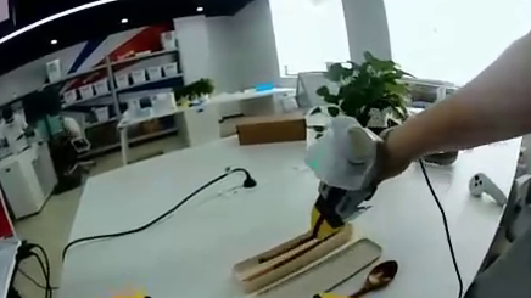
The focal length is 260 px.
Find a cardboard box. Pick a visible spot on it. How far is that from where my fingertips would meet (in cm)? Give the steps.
Where the fingertips would meet: at (236, 279), depth ~ 12.4 cm
Cardboard box: at (264, 128), depth ~ 109.7 cm
Ahead = object depth - fingertip depth = 109.7 - 12.4 = 97.3 cm
Right of the fingertips ~ 10.4 cm
Down from the fingertips ~ -27.4 cm
Straight-line distance = sqrt(ahead**2 + right**2 + down**2) = sqrt(97.3**2 + 10.4**2 + (-27.4)**2) = 101.6 cm
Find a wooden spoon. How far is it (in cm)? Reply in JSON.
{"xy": [384, 273], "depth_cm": 34.4}
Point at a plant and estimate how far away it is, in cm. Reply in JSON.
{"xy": [369, 85], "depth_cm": 92.7}
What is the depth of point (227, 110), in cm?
506.0
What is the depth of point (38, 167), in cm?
311.9
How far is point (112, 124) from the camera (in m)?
5.056
